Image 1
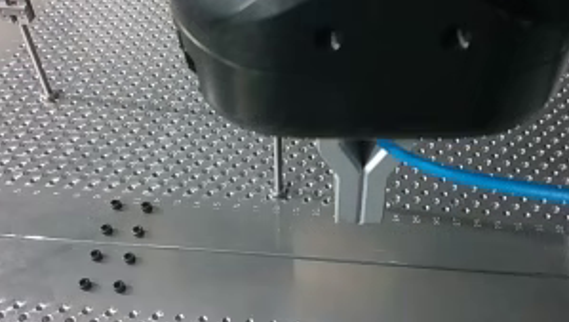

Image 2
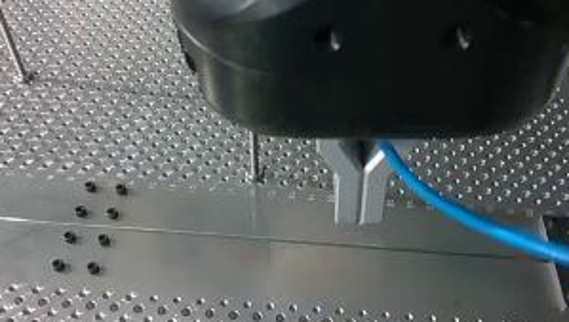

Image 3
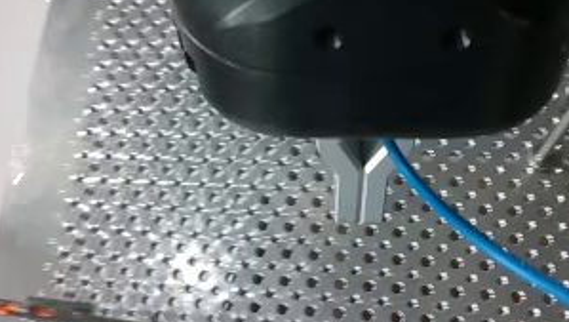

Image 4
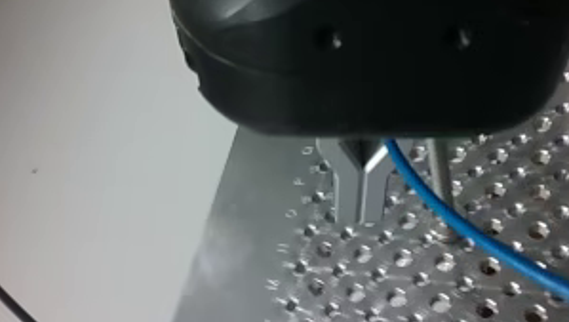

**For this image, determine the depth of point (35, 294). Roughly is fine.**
approximately 339 mm

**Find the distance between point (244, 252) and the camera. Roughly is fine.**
approximately 307 mm

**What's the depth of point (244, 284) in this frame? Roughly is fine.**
approximately 297 mm

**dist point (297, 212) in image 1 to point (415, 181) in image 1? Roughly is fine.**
approximately 131 mm

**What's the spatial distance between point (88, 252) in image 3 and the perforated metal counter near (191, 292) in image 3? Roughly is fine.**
approximately 88 mm

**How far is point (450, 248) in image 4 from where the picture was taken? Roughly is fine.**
approximately 272 mm

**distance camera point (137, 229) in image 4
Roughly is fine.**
approximately 342 mm

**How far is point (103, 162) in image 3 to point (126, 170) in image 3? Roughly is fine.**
approximately 21 mm

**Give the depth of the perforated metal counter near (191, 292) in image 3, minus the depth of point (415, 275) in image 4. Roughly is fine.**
153 mm

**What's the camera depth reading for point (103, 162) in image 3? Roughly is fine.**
approximately 470 mm

